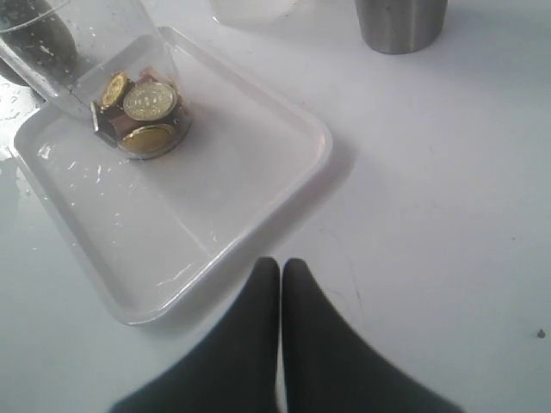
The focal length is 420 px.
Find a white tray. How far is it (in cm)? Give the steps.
Pixel: (156, 224)
Edge pixels: (66, 235), (278, 94)
Span in the image = √((278 − 66)² + (235 − 94)²) = 255 px
Physical span ≈ 18.6 cm
Distance from the camera = focal length × physical span / span in the image = 420 × 18.6 / 255 = 30.6 cm
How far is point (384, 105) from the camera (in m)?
0.302
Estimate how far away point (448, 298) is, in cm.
22.5
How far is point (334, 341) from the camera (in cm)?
7.7
